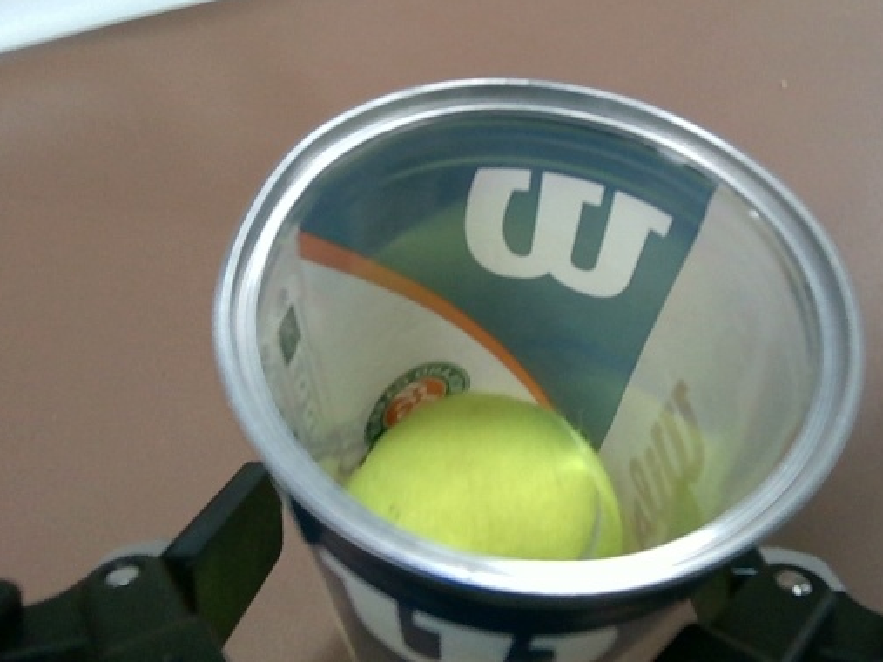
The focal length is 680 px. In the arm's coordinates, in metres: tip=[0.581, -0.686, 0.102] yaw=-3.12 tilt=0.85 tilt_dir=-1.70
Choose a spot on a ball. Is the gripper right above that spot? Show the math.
Ball: pixel (485, 474)
Where the gripper would land: (480, 506)
Gap right in the image: about 0.000 m
Gap up in the image: about 0.003 m
Image right, in the arm's axes = (cos(yaw), sin(yaw)) = (cos(-3.12), sin(-3.12)) = (-1.000, -0.022)
Image up, in the arm's axes = (-sin(yaw), cos(yaw)) = (0.022, -1.000)
Move = gap right * image right + gap up * image up = 0.000 * (-1.000, -0.022) + 0.003 * (0.022, -1.000) = (0.000, -0.003) m
Target = tip + move = (0.581, -0.686) + (0.000, -0.003) = (0.581, -0.689) m
Length of the move = sqrt(0.000^2 + (-0.003)^2) = 0.003 m
Lined up (within 0.02 m)? 0.003 < 0.02, so yes
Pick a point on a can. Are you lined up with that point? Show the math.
Can: pixel (537, 283)
Where the gripper would land: (480, 506)
Gap right in the image: about 0.011 m
Gap up in the image: about 0.049 m
Image right, in the arm's axes = (cos(yaw), sin(yaw)) = (cos(-3.12), sin(-3.12)) = (-1.000, -0.022)
Image up, in the arm's axes = (-sin(yaw), cos(yaw)) = (0.022, -1.000)
Move = gap right * image right + gap up * image up = 0.011 * (-1.000, -0.022) + 0.049 * (0.022, -1.000) = (-0.010, -0.049) m
Target = tip + move = (0.581, -0.686) + (-0.010, -0.049) = (0.571, -0.735) m
Length of the move = sqrt((-0.010)^2 + (-0.049)^2) = 0.050 m
Lined up (within 0.02 m)? 0.050 >= 0.02, so no
